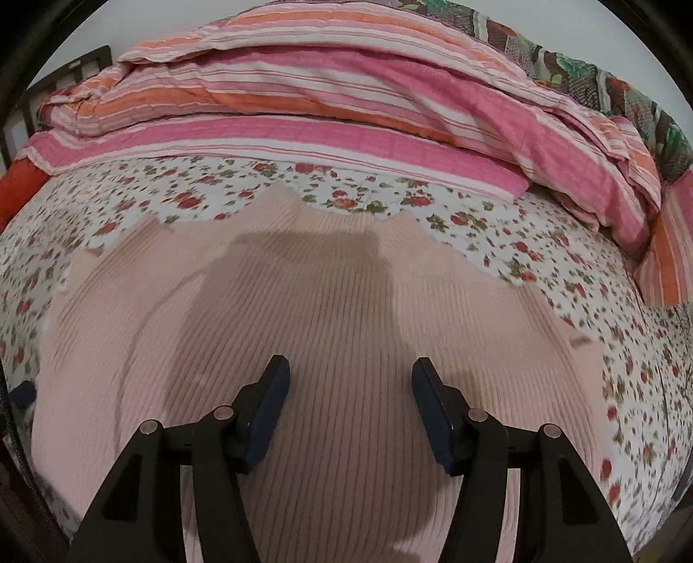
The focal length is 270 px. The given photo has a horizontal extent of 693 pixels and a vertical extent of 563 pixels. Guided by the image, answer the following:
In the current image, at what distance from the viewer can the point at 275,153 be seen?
275mm

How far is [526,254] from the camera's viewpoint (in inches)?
8.88

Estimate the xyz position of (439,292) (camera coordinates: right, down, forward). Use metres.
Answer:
(0.059, -0.001, 0.173)

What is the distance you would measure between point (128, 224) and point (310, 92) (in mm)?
266

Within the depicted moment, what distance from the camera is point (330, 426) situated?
4.27 inches

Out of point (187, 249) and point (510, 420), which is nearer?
point (510, 420)

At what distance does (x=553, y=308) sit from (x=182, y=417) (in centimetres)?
27.4

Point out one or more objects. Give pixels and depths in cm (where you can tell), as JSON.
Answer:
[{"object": "orange cushion", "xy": [17, 190]}, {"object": "floral bedsheet", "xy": [563, 269], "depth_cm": 22.2}, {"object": "pale pink ribbed sweater", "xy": [338, 303], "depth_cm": 15.7}]

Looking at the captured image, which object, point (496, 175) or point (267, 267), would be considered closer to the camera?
point (267, 267)

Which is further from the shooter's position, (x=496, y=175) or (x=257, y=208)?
(x=496, y=175)

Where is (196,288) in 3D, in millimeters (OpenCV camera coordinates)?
(-97, -4, 147)

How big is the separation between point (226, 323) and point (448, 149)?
1.090ft

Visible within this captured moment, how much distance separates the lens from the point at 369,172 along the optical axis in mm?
275

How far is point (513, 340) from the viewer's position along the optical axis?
152 millimetres

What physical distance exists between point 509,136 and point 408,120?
13.2 centimetres

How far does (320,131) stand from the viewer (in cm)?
29.6

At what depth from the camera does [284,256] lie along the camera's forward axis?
176 mm

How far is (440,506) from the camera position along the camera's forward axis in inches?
3.30
